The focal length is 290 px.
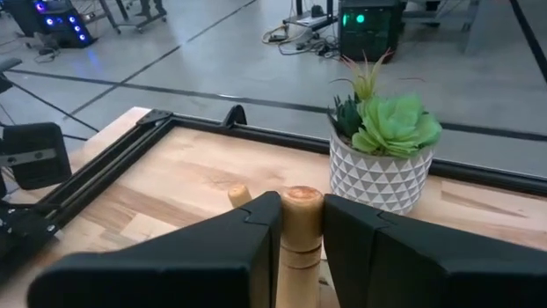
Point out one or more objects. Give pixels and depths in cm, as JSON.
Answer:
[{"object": "white pot", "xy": [384, 160], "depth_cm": 32.2}]

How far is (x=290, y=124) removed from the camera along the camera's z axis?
2.061 m

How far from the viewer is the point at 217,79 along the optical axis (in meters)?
2.764

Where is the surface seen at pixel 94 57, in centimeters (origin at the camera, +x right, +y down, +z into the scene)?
(-229.8, -123.6, 367.5)

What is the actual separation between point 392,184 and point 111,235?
1.373ft

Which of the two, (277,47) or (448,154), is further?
(277,47)

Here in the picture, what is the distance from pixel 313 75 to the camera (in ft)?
8.486

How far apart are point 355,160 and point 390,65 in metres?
2.531

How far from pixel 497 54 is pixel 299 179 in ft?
9.530

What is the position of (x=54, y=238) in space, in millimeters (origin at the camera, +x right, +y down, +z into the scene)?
(-348, 135, 452)

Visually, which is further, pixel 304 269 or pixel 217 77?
pixel 217 77

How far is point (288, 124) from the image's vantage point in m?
2.066

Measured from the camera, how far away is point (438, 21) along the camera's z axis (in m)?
2.902

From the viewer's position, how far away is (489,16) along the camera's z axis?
3.103m

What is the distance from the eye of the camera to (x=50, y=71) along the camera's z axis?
3.497 m

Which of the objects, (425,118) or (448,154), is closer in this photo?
(425,118)

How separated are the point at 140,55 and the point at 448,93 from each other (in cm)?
338.3

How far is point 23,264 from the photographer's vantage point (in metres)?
0.418
